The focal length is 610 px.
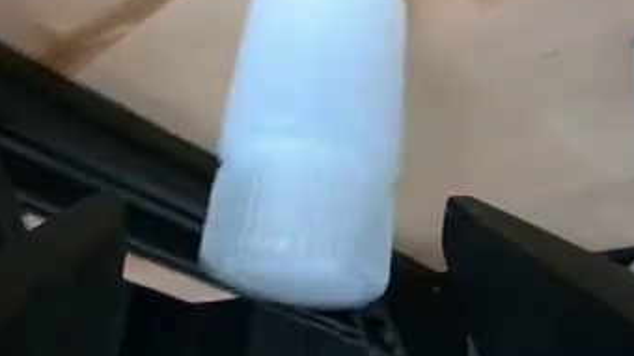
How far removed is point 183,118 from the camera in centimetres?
19.0

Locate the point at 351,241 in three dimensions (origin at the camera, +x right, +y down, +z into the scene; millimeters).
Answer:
(5, 10, 100)

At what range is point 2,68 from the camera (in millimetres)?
157

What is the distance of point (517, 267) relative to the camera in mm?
85

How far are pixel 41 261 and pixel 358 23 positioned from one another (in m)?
0.071

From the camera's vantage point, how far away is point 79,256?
0.078 m

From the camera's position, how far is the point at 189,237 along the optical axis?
0.232 m

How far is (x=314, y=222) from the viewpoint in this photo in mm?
98

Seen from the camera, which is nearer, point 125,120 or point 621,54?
point 621,54

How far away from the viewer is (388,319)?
0.261 m

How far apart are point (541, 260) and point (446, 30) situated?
76 mm

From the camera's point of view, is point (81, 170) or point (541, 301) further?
point (81, 170)

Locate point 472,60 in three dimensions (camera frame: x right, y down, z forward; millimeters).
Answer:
(38, -29, 153)

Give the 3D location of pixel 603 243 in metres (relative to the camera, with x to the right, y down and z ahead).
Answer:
(0.109, 0.024, 0.250)

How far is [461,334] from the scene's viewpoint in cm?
27.5

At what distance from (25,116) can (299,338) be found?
0.571ft

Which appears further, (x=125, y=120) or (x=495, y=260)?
(x=125, y=120)

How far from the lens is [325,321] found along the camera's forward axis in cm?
28.0

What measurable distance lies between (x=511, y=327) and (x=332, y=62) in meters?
0.051

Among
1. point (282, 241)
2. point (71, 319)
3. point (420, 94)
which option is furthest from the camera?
point (420, 94)

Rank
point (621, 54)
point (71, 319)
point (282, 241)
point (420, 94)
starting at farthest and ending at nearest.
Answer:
1. point (420, 94)
2. point (621, 54)
3. point (282, 241)
4. point (71, 319)

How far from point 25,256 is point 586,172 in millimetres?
173
